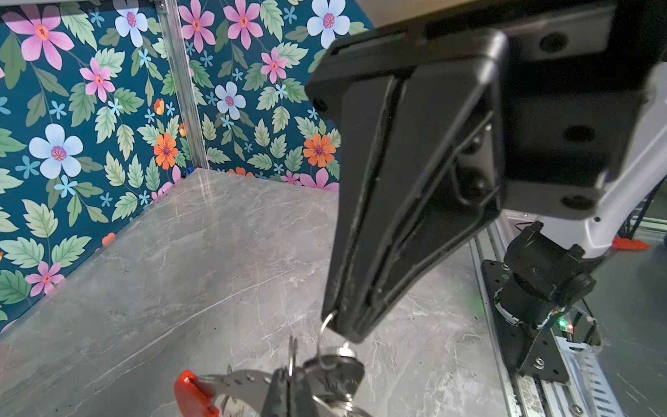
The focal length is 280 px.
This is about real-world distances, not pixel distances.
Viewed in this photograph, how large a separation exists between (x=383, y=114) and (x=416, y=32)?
2.9cm

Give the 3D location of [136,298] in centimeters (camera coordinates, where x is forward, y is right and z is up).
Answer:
(42.8, -33.6, -14.3)

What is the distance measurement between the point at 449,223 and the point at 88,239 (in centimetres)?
66.5

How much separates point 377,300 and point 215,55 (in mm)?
758

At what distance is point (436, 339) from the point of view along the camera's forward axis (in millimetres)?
439

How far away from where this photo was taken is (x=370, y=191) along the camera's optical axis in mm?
91

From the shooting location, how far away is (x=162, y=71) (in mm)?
650

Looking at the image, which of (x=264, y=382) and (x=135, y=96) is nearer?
(x=264, y=382)

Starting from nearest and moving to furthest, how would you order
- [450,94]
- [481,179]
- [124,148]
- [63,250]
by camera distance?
1. [450,94]
2. [481,179]
3. [63,250]
4. [124,148]

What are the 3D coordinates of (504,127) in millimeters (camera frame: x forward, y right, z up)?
(100, 53, 23)

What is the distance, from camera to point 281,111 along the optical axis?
0.720 metres

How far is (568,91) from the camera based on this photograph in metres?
0.090

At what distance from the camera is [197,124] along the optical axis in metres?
0.764

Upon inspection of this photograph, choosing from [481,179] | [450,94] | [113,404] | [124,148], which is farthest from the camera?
[124,148]

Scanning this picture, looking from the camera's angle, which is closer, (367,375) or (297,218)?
(367,375)

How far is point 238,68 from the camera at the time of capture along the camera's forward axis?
2.226ft

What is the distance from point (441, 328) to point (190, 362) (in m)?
0.378

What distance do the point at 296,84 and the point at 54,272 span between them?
2.023 ft

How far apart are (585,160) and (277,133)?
2.339 feet

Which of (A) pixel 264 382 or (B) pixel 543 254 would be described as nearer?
(A) pixel 264 382

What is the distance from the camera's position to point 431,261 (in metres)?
0.109

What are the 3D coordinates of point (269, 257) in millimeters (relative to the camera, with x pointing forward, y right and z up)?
(533, -129, -90)

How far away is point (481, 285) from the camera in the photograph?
1.747 ft
